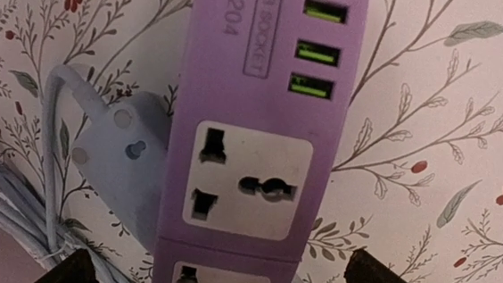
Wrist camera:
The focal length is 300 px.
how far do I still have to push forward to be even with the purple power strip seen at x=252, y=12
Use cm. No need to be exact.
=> 2 centimeters.
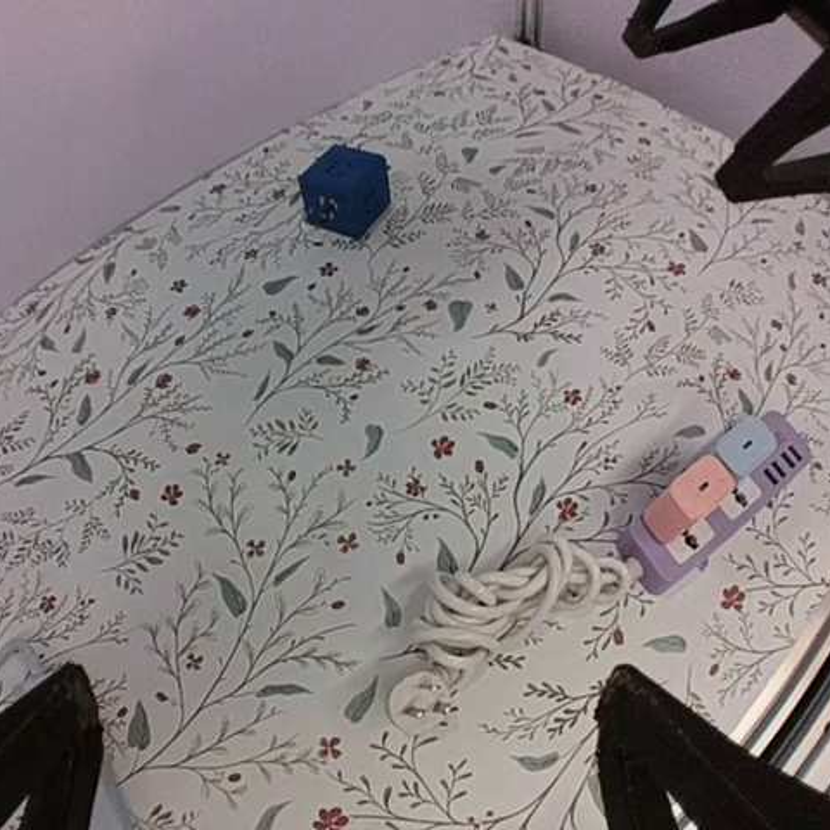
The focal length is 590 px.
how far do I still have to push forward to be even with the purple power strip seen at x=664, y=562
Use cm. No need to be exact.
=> 18 centimeters.
